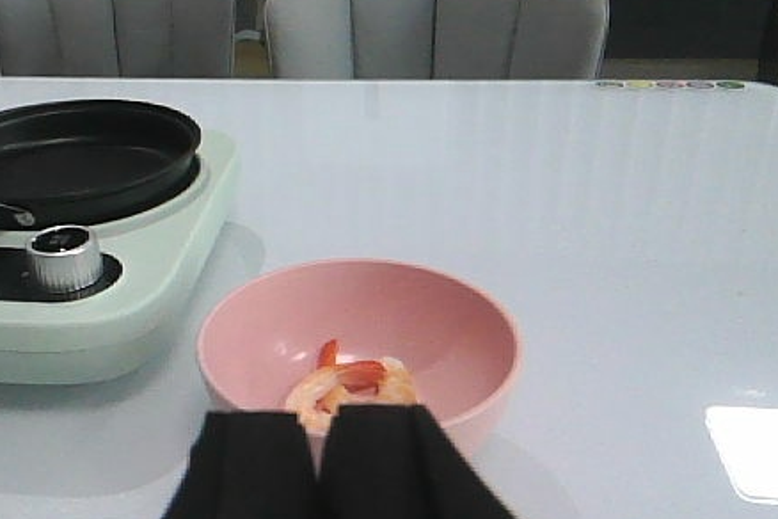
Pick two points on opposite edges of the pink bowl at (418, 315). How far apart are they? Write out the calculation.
True size ≈ 12.8 cm
Edges: (208, 315), (513, 375)
Size in the image = sqrt((513 - 208)^2 + (375 - 315)^2) = 311 px
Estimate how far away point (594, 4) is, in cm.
113.7
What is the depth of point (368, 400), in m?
0.390
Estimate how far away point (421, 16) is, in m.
1.302
